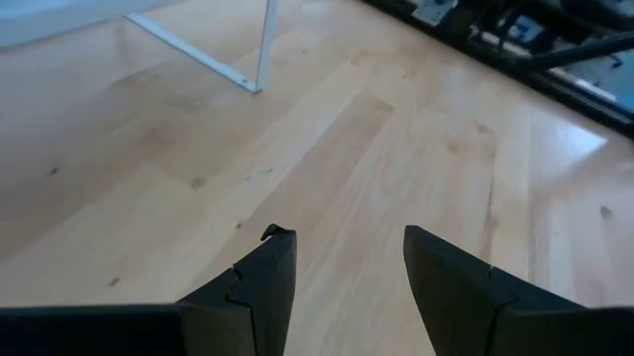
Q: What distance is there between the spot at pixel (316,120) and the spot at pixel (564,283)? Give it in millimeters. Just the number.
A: 290
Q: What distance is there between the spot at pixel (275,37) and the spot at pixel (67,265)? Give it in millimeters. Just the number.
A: 361
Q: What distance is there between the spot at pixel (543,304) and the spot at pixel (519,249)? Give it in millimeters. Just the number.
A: 300
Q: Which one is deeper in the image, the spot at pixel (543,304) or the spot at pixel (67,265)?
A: spot at pixel (67,265)
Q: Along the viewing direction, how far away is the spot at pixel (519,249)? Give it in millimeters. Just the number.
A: 310
